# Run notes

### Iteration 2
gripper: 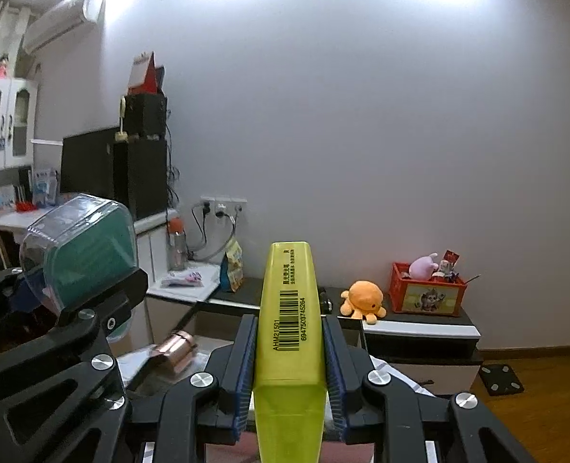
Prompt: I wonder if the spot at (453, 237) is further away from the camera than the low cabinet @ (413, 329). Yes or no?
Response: Yes


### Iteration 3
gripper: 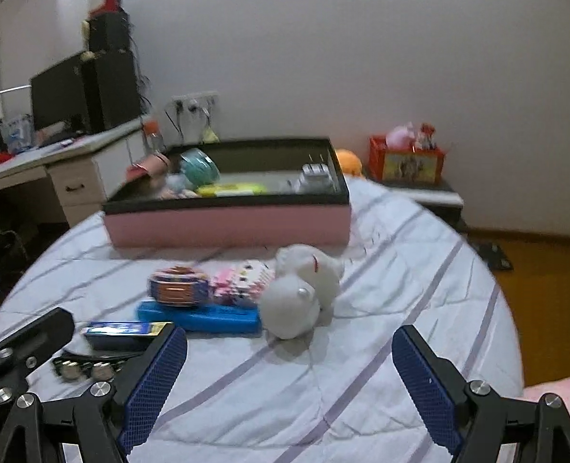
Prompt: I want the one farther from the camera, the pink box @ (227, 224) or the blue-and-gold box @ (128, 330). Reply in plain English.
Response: Farther: the pink box

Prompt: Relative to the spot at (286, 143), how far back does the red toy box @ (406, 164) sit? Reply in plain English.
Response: Around 70.6 cm deeper.

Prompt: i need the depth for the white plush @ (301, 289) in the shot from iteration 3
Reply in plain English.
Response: I'd estimate 18.9 cm.

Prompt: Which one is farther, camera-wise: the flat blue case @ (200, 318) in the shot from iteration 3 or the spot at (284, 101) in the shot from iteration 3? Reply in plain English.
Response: The spot at (284, 101) in the shot from iteration 3 is further.


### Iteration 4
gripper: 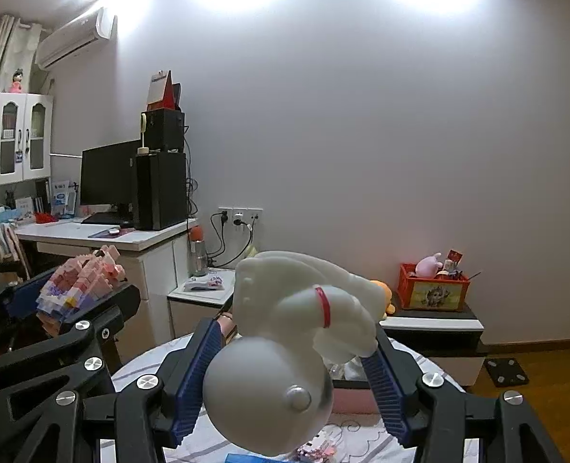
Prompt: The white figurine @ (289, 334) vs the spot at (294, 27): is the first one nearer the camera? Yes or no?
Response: Yes

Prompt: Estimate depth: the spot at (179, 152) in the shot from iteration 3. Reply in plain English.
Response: Approximately 48.1 cm.

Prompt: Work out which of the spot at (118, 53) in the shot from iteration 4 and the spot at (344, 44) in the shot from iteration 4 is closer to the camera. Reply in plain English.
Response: the spot at (344, 44) in the shot from iteration 4


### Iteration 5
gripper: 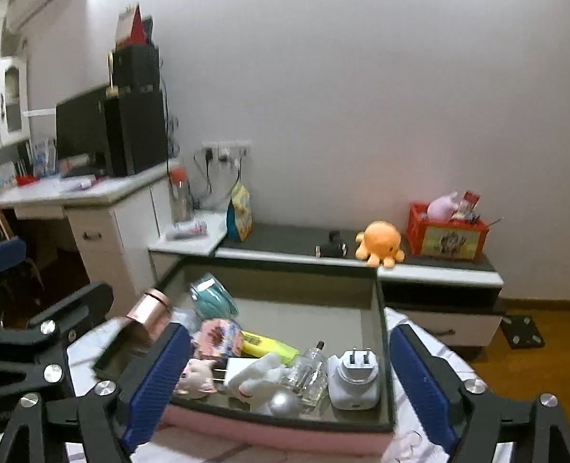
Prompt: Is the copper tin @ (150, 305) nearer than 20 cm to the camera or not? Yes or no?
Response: No

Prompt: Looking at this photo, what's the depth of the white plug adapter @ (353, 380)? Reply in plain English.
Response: I'd estimate 22.6 cm.

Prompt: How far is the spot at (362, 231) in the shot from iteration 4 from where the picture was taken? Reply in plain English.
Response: Around 142.5 cm.

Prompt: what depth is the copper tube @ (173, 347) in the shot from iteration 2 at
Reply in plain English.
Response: Around 31.8 cm.

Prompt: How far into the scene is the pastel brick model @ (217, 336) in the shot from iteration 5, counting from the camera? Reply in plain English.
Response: Around 29.9 cm.

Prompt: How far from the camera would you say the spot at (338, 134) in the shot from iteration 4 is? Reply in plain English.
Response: 135.2 cm from the camera.

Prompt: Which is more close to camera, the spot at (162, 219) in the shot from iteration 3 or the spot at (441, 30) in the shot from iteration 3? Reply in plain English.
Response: Pretty sure it's the spot at (162, 219) in the shot from iteration 3.

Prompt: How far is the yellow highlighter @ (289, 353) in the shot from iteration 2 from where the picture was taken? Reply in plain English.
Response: That's 9.0 cm.

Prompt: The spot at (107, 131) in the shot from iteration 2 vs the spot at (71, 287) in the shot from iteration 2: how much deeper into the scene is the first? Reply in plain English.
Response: Around 117.7 cm deeper.

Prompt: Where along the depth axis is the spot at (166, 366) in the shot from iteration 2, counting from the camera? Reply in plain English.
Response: The depth is 31.5 cm.

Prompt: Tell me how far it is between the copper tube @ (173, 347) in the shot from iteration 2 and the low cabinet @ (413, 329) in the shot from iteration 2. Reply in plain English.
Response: I get 98.4 cm.

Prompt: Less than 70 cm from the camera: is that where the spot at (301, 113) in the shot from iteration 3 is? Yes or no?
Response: No

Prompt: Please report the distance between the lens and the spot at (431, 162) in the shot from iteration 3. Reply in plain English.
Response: That's 115.4 cm.

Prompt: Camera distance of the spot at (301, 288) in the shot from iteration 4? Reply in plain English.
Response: It's about 9.5 cm away.

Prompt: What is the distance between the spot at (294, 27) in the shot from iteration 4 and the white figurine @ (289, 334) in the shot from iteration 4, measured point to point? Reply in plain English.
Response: Just about 161.5 cm.

